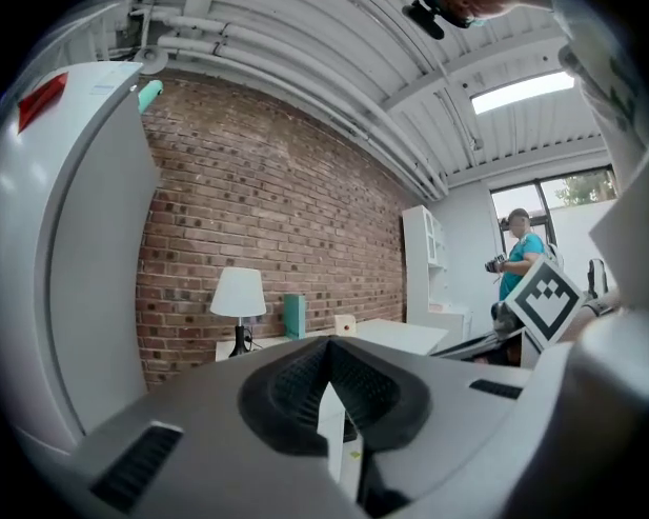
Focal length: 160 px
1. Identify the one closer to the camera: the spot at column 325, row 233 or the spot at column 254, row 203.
the spot at column 254, row 203
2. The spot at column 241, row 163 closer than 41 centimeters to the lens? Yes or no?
no
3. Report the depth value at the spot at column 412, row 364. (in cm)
6.3 centimeters
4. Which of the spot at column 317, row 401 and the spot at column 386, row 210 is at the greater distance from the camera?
the spot at column 386, row 210
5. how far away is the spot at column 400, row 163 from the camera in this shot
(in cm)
169.2 centimeters
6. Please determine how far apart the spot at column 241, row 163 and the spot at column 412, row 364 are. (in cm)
103.3 centimeters
